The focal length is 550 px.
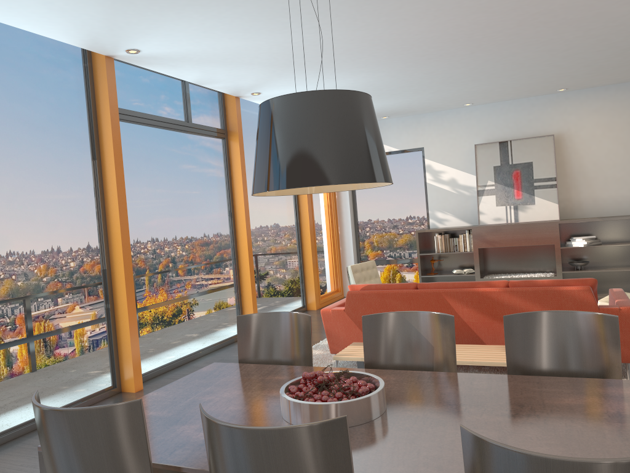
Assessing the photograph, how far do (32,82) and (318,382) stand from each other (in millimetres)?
3802

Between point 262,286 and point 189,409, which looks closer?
point 189,409

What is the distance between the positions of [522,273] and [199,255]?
4910 mm

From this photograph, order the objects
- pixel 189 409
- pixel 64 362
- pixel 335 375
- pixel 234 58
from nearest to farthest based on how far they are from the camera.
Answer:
pixel 335 375 < pixel 189 409 < pixel 64 362 < pixel 234 58

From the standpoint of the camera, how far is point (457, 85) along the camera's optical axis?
7.46m

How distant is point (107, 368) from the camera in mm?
5085

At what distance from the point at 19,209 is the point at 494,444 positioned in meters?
4.24

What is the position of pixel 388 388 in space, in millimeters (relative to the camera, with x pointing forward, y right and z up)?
(2420, 326, -696)

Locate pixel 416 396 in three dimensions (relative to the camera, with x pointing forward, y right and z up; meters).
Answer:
(2.29, 0.43, -0.69)

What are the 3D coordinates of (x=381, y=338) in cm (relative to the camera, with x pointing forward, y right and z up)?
(286, 35, -56)

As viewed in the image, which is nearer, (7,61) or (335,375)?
(335,375)

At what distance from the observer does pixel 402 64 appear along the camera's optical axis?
619 cm

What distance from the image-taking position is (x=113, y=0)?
12.7 ft

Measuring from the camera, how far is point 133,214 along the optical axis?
5.52 m

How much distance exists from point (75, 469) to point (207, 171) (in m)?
5.25

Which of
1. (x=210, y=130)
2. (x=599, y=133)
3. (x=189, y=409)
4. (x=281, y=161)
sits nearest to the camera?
(x=281, y=161)

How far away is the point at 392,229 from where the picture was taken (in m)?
9.88

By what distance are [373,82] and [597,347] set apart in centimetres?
512

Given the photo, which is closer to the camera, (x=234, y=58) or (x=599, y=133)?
(x=234, y=58)

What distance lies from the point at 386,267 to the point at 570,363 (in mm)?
7449

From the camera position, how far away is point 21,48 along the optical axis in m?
4.47

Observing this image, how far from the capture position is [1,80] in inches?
169

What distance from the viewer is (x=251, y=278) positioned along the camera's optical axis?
281 inches
